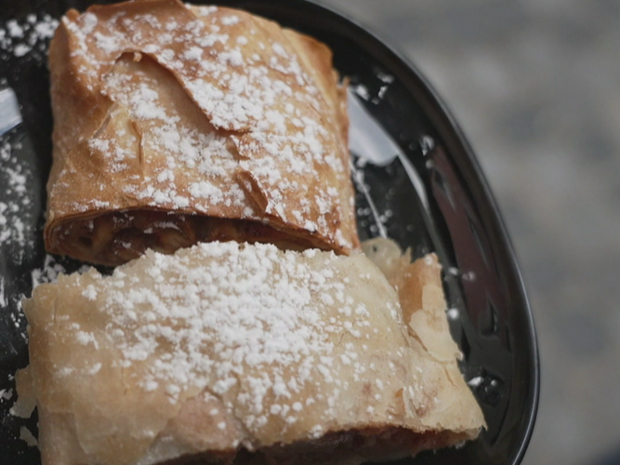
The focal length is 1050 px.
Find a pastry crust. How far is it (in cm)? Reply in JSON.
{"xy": [241, 367], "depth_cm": 28.6}
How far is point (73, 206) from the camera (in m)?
0.31
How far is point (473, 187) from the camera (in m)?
0.37
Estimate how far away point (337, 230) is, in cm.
32.8
